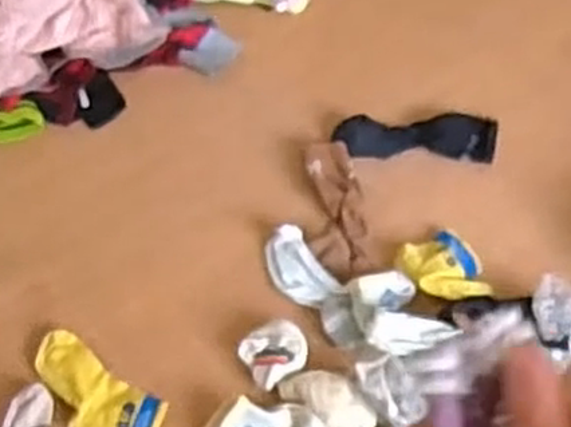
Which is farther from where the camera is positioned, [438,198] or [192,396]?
[438,198]

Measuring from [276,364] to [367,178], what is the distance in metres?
0.24

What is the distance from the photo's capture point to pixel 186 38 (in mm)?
1105

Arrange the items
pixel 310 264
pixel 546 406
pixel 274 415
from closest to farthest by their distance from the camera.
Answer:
pixel 546 406 < pixel 274 415 < pixel 310 264

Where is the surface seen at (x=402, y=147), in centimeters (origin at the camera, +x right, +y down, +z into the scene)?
(13.0, -7.4, 104.9)

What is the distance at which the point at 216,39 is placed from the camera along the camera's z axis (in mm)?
1114

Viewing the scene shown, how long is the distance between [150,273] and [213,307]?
0.264 feet

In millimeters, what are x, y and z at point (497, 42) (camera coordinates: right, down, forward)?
(254, -207, 1137)

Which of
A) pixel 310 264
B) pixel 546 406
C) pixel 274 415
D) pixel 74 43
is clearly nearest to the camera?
pixel 546 406

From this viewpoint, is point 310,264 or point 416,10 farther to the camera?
point 416,10

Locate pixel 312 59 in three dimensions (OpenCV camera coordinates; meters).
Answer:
(0.033, -0.188, 1.126)

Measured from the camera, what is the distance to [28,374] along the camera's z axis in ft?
3.02

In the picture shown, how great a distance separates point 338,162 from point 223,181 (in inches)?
5.12

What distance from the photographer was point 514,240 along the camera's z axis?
101.2cm

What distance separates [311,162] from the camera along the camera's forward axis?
3.364 ft

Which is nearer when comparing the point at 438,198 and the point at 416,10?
the point at 438,198

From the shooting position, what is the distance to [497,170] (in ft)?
3.44

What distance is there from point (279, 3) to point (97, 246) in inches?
15.13

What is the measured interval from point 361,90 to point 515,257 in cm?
26.4

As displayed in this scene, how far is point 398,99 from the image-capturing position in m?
1.10

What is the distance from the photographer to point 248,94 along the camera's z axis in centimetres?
109.8

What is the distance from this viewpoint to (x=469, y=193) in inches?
40.67

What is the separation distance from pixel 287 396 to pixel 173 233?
8.94 inches
